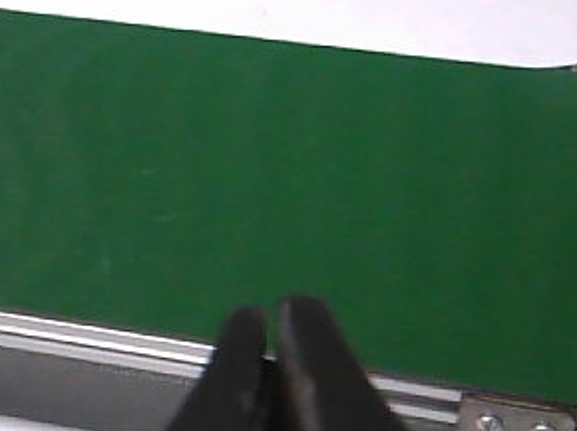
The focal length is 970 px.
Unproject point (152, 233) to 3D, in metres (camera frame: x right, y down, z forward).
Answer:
(-0.047, 0.006, 0.339)

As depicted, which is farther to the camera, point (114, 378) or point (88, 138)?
point (88, 138)

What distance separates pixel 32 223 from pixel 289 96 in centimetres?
10.9

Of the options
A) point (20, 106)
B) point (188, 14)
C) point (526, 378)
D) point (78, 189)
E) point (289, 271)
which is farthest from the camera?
point (188, 14)

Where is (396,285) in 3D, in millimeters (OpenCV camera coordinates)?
(35, 22, 322)

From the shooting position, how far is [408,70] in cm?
38.6

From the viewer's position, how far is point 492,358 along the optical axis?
30.4cm

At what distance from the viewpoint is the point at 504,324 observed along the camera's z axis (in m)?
0.312

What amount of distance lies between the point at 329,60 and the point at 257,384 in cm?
30.7

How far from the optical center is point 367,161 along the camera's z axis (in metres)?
0.357

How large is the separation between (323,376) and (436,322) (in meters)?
0.223

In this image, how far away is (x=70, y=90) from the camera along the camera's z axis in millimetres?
386

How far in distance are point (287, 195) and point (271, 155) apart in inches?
0.79

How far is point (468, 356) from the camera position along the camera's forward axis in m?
0.305

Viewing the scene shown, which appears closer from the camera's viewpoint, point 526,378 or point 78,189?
point 526,378

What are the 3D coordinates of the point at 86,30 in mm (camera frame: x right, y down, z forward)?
(-86, -78, 408)

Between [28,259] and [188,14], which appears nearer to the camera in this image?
[28,259]

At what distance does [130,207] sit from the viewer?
0.346 meters

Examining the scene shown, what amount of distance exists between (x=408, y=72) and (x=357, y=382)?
0.302m

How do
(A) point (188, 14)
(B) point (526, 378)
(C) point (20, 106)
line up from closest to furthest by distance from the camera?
1. (B) point (526, 378)
2. (C) point (20, 106)
3. (A) point (188, 14)

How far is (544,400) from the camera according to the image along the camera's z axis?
0.296m

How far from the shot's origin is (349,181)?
35.2 centimetres

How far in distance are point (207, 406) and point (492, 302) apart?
0.239 meters
